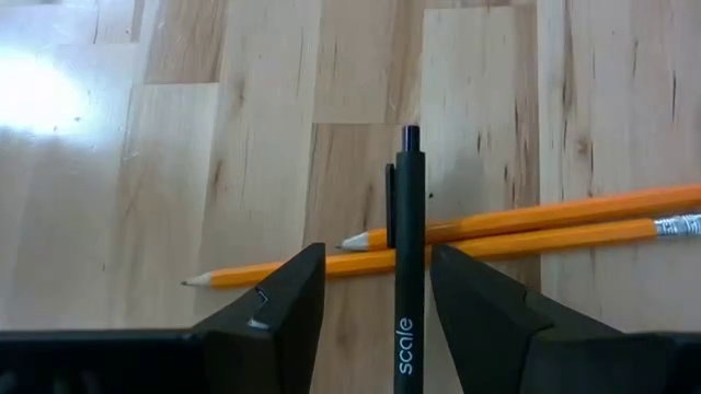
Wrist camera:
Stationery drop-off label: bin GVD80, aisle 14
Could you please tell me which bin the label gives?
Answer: Bin GVD80
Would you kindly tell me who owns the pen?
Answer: I'm sorry, but I can't tell who owns the pen from a photo.
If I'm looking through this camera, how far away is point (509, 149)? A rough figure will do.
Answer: Approx. 5 inches.
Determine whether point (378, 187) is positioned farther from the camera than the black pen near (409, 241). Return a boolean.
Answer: True
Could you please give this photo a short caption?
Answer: Gripper around a pen above pencils
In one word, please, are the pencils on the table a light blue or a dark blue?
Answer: Orange
